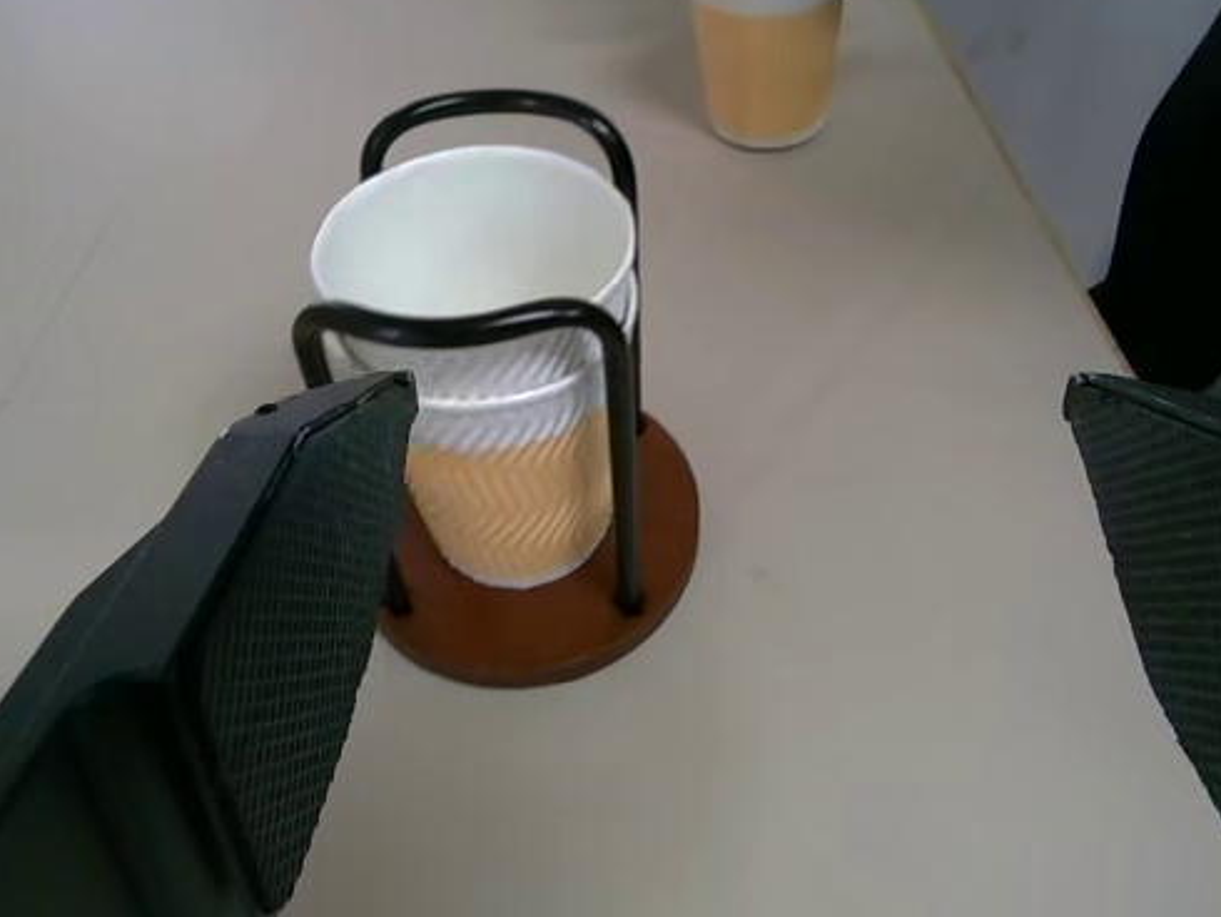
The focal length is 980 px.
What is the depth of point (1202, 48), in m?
0.690
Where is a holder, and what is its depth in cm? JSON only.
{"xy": [474, 634], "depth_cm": 26.0}
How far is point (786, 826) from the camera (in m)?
0.241
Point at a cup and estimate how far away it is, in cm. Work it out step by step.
Location: (768, 6)
Edge pixels: (699, 38), (841, 14)
Apparent size = sqrt((841 - 699)^2 + (38 - 14)^2) = 144 px
Actual size ≈ 5.6 cm
Depth = focal length * actual size / apparent size = 980 * 5.6 / 144 = 38.1 cm
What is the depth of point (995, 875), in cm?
23.1
